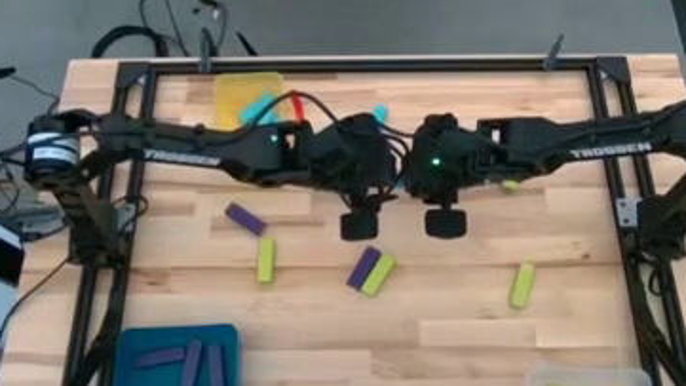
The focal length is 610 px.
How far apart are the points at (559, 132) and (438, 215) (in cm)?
22.9
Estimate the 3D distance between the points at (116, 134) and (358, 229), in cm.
35.3
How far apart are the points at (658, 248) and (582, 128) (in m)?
0.310
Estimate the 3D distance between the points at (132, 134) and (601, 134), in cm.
54.6
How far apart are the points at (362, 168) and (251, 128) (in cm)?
16.8
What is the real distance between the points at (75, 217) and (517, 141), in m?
0.609
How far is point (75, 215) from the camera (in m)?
0.833
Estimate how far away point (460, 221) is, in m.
0.909
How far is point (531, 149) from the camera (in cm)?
75.1
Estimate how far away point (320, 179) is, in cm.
82.5
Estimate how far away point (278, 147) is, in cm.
77.2
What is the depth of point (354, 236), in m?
0.875
